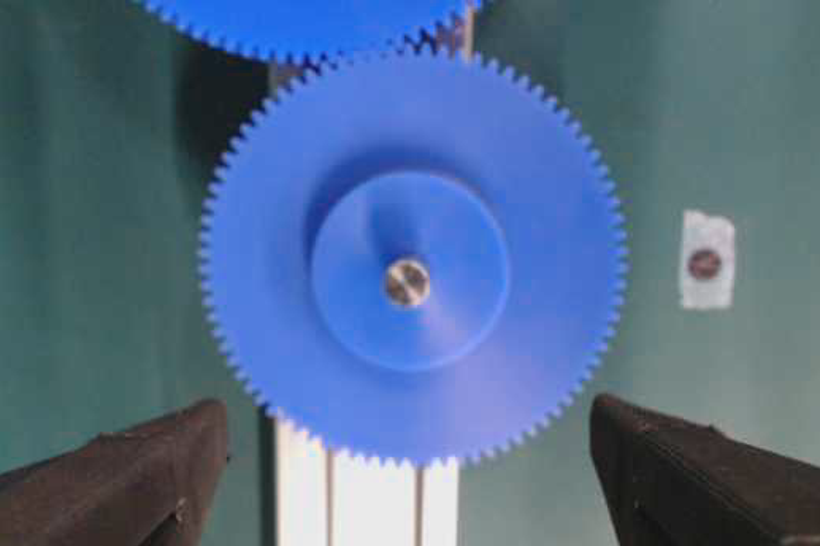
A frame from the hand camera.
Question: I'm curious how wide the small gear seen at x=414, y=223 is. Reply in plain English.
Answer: 11.8 cm wide.

